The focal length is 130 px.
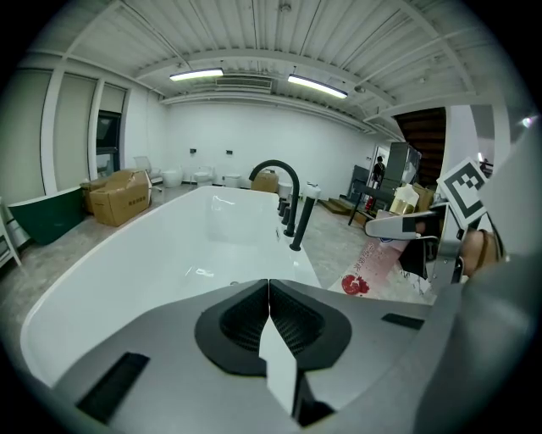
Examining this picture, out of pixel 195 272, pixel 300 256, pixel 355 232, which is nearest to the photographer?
pixel 300 256

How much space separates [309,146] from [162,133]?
14.135 ft

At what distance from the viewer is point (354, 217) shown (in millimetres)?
2735

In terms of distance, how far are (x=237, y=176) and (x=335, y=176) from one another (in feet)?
9.346

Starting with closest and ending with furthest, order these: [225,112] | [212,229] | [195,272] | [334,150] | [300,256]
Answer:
1. [300,256]
2. [195,272]
3. [212,229]
4. [225,112]
5. [334,150]

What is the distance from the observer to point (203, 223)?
1029 millimetres

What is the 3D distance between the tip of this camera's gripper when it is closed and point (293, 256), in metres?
0.300

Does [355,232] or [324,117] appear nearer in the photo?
[355,232]

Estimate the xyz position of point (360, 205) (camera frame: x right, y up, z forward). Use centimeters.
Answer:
(272.5, 42.2, 326.6)

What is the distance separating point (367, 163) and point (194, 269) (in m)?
4.965

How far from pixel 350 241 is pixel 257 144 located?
3136mm

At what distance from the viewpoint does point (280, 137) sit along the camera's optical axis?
3.072 meters

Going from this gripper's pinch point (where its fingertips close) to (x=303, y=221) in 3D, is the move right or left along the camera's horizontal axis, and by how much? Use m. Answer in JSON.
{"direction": "right", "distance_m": 0.103}

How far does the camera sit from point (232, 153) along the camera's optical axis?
3223 mm

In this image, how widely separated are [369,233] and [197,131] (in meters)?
4.295

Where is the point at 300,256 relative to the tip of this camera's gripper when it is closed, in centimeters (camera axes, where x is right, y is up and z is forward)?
(9.8, -6.5, 28.8)

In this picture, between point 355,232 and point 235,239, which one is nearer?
point 235,239

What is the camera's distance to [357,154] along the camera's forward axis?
10.470ft

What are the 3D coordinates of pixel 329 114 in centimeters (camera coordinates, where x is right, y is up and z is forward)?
(157.3, 269.8, 254.6)

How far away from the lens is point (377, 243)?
6.70 inches

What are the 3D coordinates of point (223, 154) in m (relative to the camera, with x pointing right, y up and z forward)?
(-1.209, 1.812, 3.221)

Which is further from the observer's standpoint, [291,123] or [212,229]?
[291,123]

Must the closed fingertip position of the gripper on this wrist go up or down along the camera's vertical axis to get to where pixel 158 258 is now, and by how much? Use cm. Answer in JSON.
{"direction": "down", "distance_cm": 13.8}

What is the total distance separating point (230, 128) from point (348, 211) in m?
3.801

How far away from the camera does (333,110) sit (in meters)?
2.426

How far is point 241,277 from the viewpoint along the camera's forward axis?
79.7cm

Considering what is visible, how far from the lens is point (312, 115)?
2.806 metres
